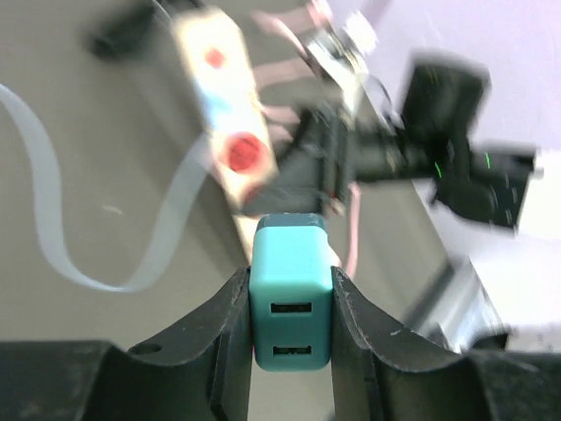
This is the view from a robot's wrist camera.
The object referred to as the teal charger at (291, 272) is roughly 55 mm long.
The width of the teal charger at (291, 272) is 25 mm.
